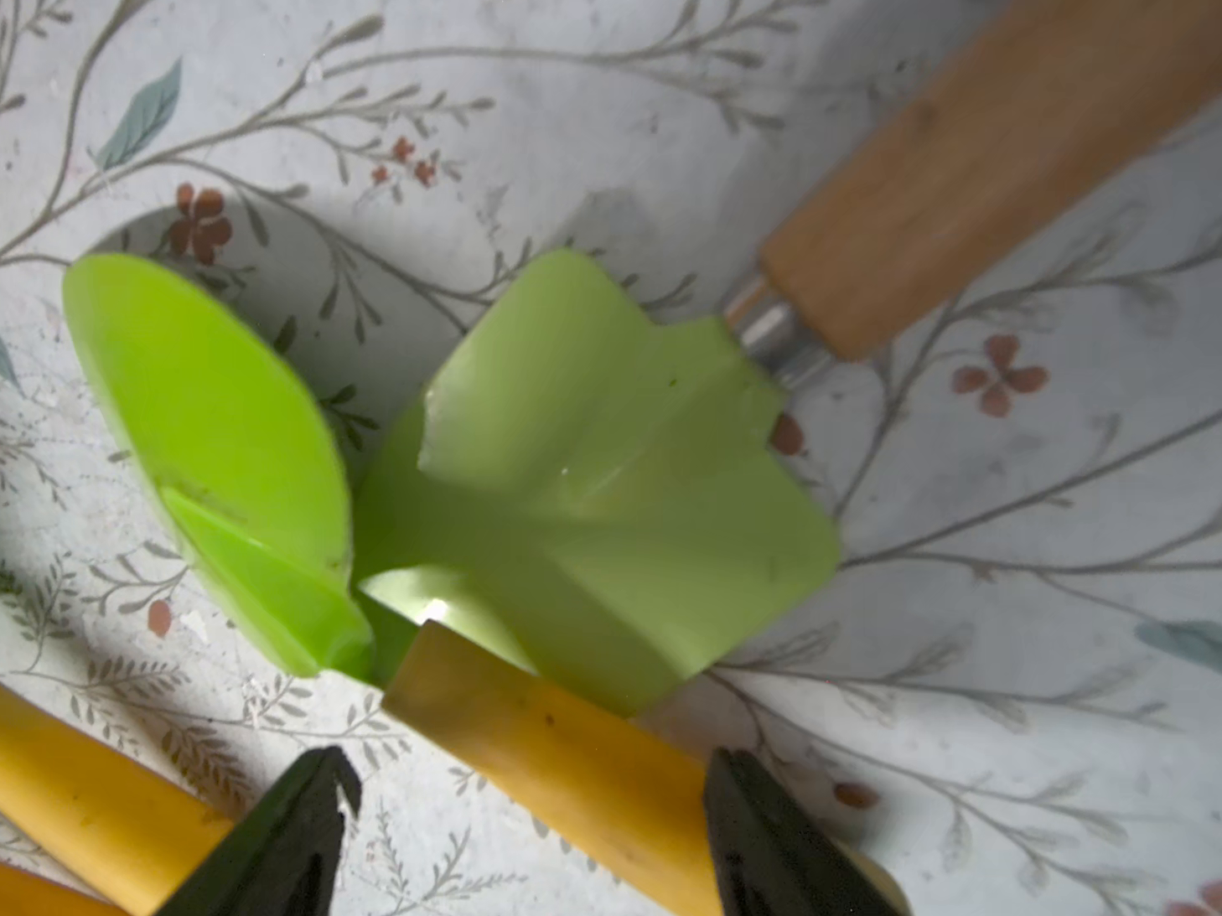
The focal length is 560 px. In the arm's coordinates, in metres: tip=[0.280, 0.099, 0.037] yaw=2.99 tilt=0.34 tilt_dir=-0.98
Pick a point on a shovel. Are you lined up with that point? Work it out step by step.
Shovel: pixel (581, 515)
Spot straight below the gripper: (543, 752)
Offset right in the image ~ 0.003 m
Offset up in the image ~ 0.036 m
Image right, in the arm's axes = (cos(yaw), sin(yaw)) = (cos(2.99), sin(2.99)) = (-0.989, 0.151)
Image up, in the arm's axes = (-sin(yaw), cos(yaw)) = (-0.151, -0.989)
Move = offset right * image right + offset up * image up = 0.003 * (-0.989, 0.151) + 0.036 * (-0.151, -0.989) = (-0.008, -0.035) m
Target = tip + move = (0.280, 0.099) + (-0.008, -0.035) = (0.272, 0.064) m
Distance to move = sqrt((-0.008)**2 + (-0.035)**2) = 0.036 m
Lined up (within 0.02 m)? 0.036 >= 0.02, so no
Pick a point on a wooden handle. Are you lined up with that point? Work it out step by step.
Wooden handle: pixel (1111, 47)
Spot straight below the gripper: (543, 752)
Offset right in the image ~ 0.063 m
Offset up in the image ~ 0.098 m
Image right, in the arm's axes = (cos(yaw), sin(yaw)) = (cos(2.99), sin(2.99)) = (-0.989, 0.151)
Image up, in the arm's axes = (-sin(yaw), cos(yaw)) = (-0.151, -0.989)
Move = offset right * image right + offset up * image up = 0.063 * (-0.989, 0.151) + 0.098 * (-0.151, -0.989) = (-0.077, -0.087) m
Target = tip + move = (0.280, 0.099) + (-0.077, -0.087) = (0.203, 0.012) m
Distance to move = sqrt((-0.077)**2 + (-0.087)**2) = 0.116 m
Lined up (within 0.02 m)? 0.116 >= 0.02, so no
